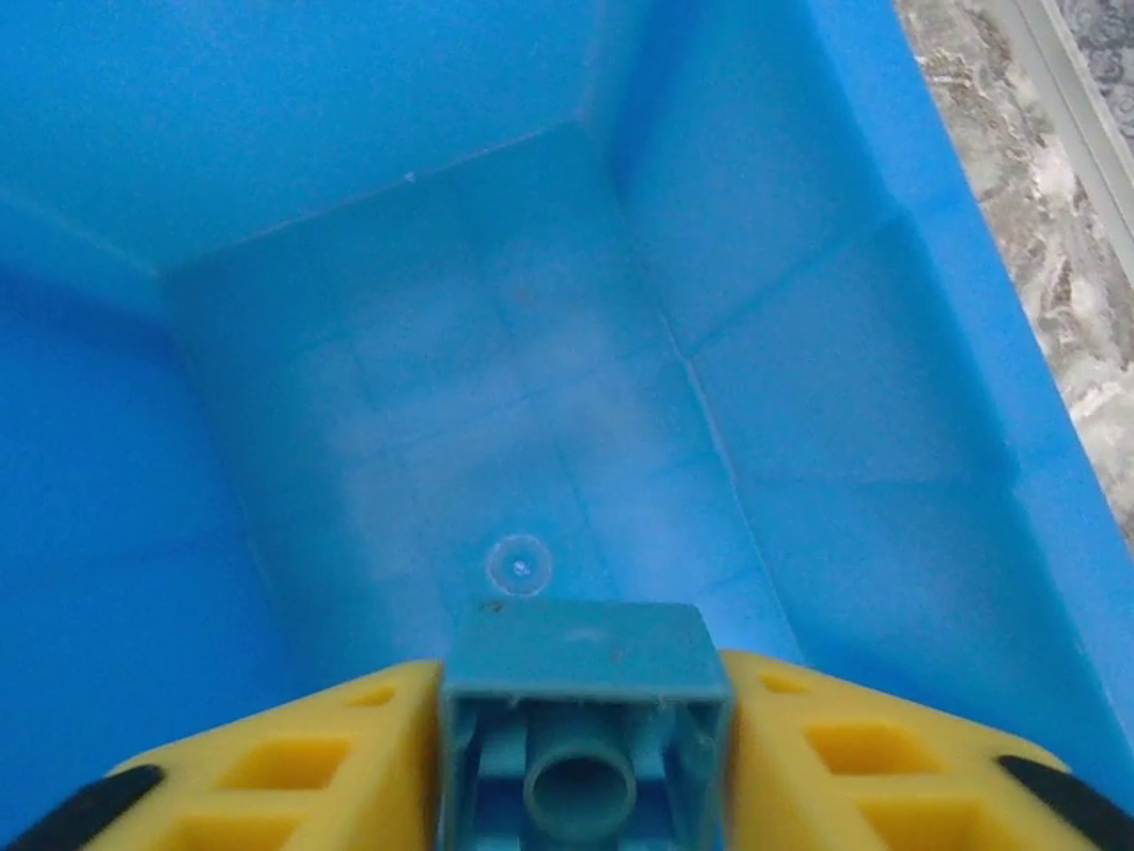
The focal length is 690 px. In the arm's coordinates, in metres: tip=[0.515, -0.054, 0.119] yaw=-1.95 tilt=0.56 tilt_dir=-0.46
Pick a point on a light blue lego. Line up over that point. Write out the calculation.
Light blue lego: at (585, 710)
Going straight down, the gripper lands at: (577, 688)
Gap right in the image ≈ -0.001 m
Gap up in the image ≈ 0.002 m
Image right, in the arm's axes = (cos(yaw), sin(yaw)) = (cos(-1.95), sin(-1.95)) = (-0.370, -0.929)
Image up, in the arm's axes = (-sin(yaw), cos(yaw)) = (0.929, -0.370)
Move = gap right * image right + gap up * image up = -0.001 * (-0.370, -0.929) + 0.002 * (0.929, -0.370) = (0.002, 0.000) m
Goal = tip + move = (0.515, -0.054) + (0.002, 0.000) = (0.517, -0.054) m
Distance to move = sqrt(0.002^2 + 0.000^2) = 0.002 m
Already lined up (within 0.02 m)? 0.002 < 0.02, so yes
